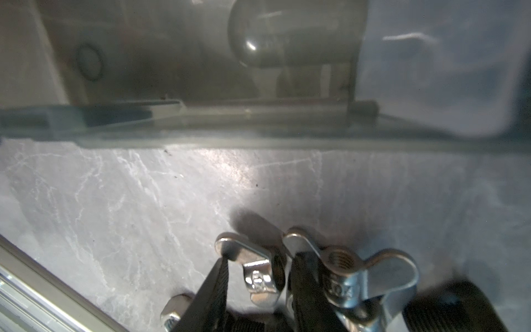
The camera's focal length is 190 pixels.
(1) What's the fingertip-to-target distance if the target is the organiser box seen at column 178, row 72? Use centimetres. Answer in a sentence.
Solution: Right now, the organiser box seen at column 178, row 72 is 9.5cm from the gripper tips.
(2) In a straight line, how far is the black screw seen at column 447, row 310 from the fingertips? Use centimetres. Answer in a sentence.
Solution: From the end effector fingertips to the black screw seen at column 447, row 310 it is 8.7cm.
